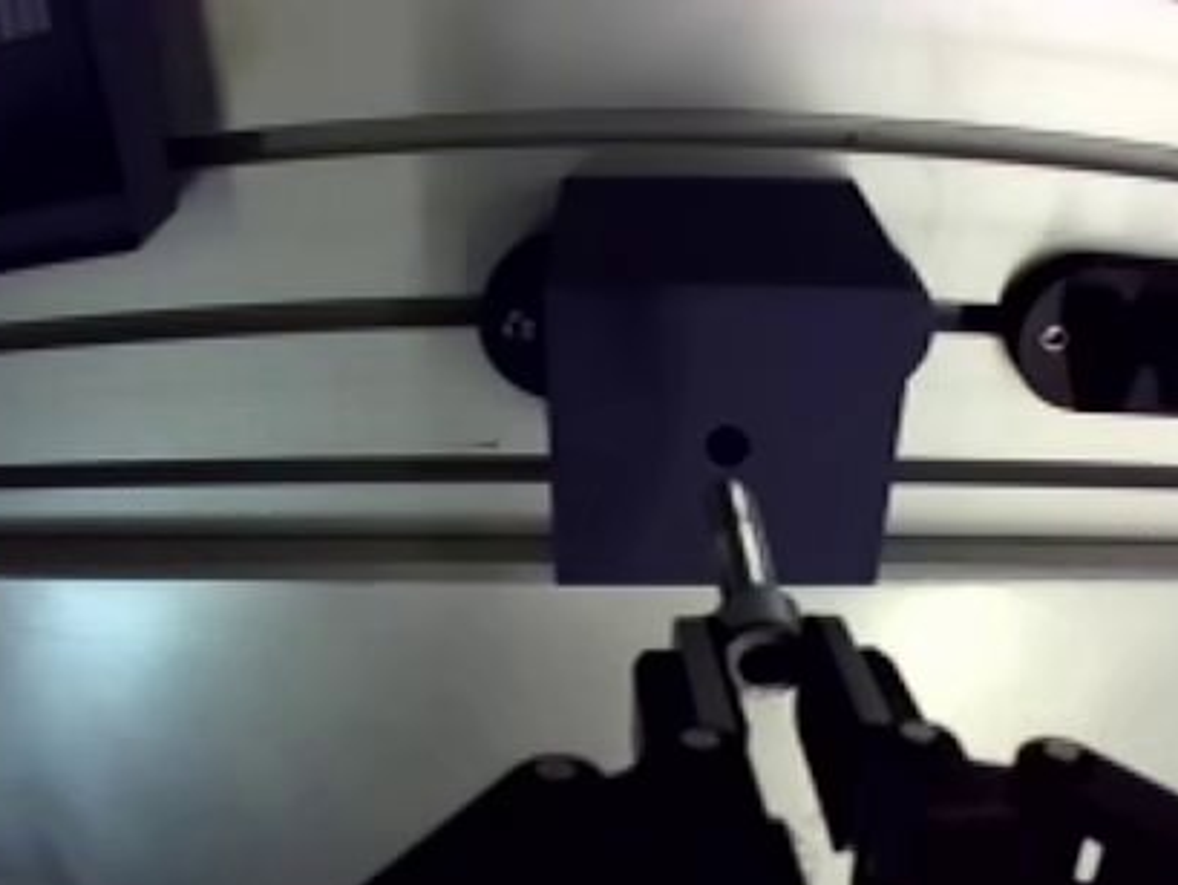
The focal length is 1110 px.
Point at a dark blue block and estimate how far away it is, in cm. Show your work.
Pixel: (727, 376)
Endpoints: (545, 380), (905, 380)
Apparent span = 905 - 545 = 360 px
Physical span ≈ 7.4 cm
Distance from the camera = focal length * physical span / apparent span = 1110 * 7.4 / 360 = 22.8 cm
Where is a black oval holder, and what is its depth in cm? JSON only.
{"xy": [1153, 335], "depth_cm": 25.1}
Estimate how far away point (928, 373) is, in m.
0.292
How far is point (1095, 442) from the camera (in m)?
0.301
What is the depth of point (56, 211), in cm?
24.2
